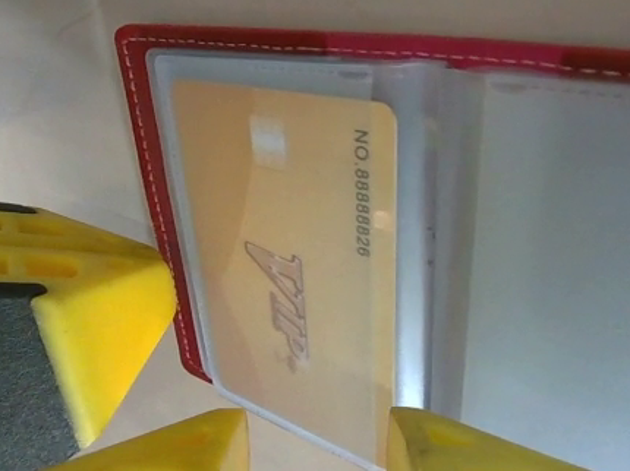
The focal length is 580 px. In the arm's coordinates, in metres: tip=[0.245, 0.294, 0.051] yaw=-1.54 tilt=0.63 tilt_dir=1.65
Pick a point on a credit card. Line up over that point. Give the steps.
Credit card: pixel (292, 275)
Where the gripper would land: (410, 339)
Error right in the picture ~ -0.031 m
Error up in the picture ~ 0.004 m
Picture right, in the arm's axes = (cos(yaw), sin(yaw)) = (cos(-1.54), sin(-1.54)) = (0.031, -1.000)
Picture up, in the arm's axes = (-sin(yaw), cos(yaw)) = (1.000, 0.031)
Move = error right * picture right + error up * picture up = -0.031 * (0.031, -1.000) + 0.004 * (1.000, 0.031) = (0.003, 0.031) m
New position = tip + move = (0.245, 0.294) + (0.003, 0.031) = (0.248, 0.325) m
Distance to move = sqrt(0.003**2 + 0.031**2) = 0.031 m
Already lined up (within 0.02 m)? 0.031 >= 0.02, so no
